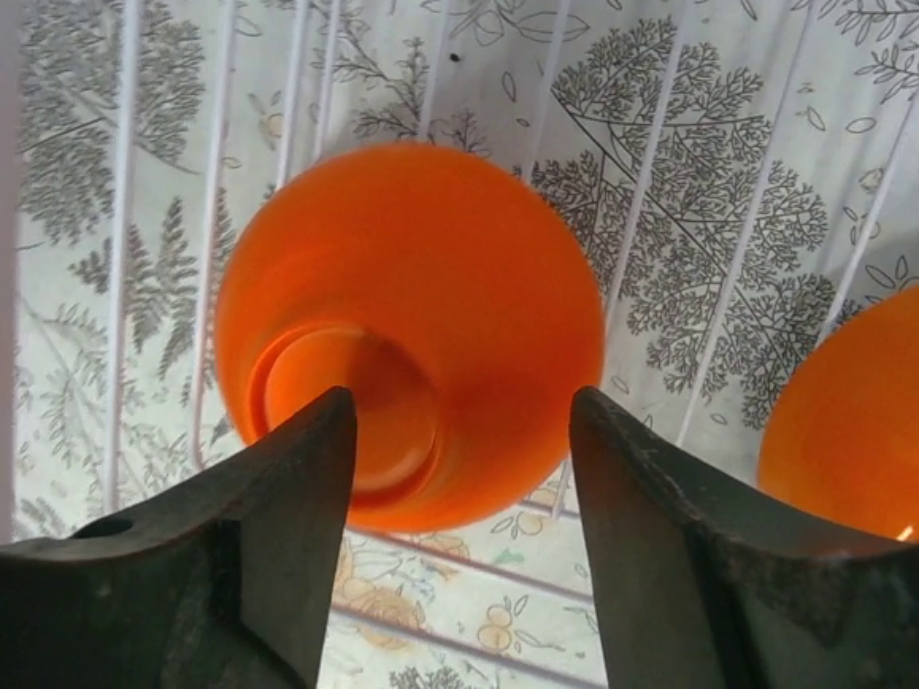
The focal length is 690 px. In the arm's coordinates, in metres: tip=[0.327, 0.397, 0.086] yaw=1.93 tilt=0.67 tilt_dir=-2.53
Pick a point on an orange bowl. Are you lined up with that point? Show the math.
Orange bowl: pixel (410, 291)
Going straight down, the gripper lands at: (461, 400)
Error right in the picture ≈ -0.012 m
Error up in the picture ≈ 0.023 m
Picture right, in the arm's axes = (cos(yaw), sin(yaw)) = (cos(1.93), sin(1.93)) = (-0.352, 0.936)
Picture up, in the arm's axes = (-sin(yaw), cos(yaw)) = (-0.936, -0.352)
Move = error right × picture right + error up × picture up = -0.012 × (-0.352, 0.936) + 0.023 × (-0.936, -0.352) = (-0.017, -0.019) m
Goal = tip + move = (0.327, 0.397) + (-0.017, -0.019) = (0.310, 0.378) m
Distance to move = √((-0.017)² + (-0.019)²) = 0.025 m
Lined up (within 0.02 m)? 0.025 ≥ 0.02, so no
